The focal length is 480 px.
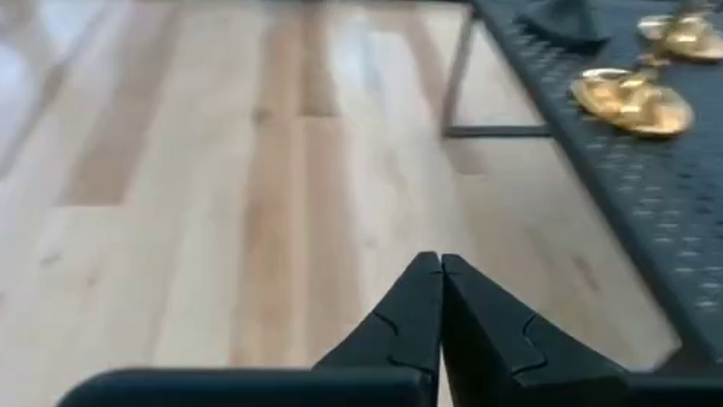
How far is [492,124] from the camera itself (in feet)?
1.560

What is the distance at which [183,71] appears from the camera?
490mm

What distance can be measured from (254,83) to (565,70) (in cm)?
30.7

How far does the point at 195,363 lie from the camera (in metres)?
0.284

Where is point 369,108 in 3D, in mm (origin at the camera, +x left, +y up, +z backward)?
(-9, 95, -477)

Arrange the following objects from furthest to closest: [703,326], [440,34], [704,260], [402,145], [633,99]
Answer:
[440,34] → [402,145] → [633,99] → [704,260] → [703,326]

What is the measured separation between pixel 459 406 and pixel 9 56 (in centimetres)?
55.9

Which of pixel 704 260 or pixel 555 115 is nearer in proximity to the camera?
pixel 704 260

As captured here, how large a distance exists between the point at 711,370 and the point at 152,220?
1.102 feet

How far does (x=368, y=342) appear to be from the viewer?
66 mm

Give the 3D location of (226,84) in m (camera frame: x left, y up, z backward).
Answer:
(0.133, 0.118, -0.481)

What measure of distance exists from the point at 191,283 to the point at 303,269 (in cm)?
7.2

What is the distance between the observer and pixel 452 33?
2.000ft

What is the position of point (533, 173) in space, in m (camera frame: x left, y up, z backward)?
(-0.158, 0.028, -0.431)

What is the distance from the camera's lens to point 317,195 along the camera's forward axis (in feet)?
1.267

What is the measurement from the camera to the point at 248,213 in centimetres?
36.6

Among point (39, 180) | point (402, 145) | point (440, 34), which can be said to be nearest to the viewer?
point (39, 180)

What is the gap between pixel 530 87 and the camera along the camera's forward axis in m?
0.282

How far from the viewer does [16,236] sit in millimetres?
333

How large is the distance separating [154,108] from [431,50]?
315 millimetres

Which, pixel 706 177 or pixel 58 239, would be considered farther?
pixel 58 239

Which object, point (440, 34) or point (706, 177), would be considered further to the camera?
point (440, 34)

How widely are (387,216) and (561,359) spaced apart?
31.9 centimetres
